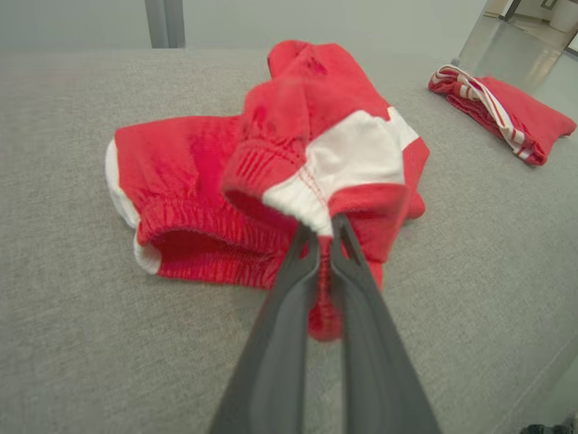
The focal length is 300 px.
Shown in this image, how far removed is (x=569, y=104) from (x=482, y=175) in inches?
97.82

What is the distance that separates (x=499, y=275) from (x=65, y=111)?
0.356 metres

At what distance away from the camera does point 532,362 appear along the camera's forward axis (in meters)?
0.176

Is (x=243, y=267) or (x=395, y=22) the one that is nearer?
(x=243, y=267)

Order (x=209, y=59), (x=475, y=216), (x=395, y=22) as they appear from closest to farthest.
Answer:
(x=475, y=216)
(x=209, y=59)
(x=395, y=22)

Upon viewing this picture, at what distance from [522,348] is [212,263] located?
0.207 m

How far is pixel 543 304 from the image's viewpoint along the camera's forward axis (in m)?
0.206

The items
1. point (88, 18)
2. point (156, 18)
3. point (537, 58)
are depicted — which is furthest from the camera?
point (537, 58)

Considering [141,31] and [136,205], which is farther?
[141,31]

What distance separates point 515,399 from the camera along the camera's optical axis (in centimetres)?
15.9

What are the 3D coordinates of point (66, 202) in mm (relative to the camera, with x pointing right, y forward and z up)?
(-130, 179, 9)

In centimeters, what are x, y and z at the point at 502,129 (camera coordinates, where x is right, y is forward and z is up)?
(25.5, 32.4, 10.4)

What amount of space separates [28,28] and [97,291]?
615 millimetres

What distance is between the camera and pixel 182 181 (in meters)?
0.163

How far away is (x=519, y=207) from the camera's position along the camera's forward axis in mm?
263

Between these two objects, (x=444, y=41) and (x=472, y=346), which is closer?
(x=472, y=346)

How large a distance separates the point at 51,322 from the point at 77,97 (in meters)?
0.194

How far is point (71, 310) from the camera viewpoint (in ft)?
0.475

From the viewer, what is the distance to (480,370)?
0.167 m

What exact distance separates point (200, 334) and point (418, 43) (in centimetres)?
109.0

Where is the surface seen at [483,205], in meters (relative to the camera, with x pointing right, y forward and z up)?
(0.176, 0.250, 0.010)

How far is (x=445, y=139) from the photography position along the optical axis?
30.8 cm

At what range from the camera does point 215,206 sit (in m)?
0.156
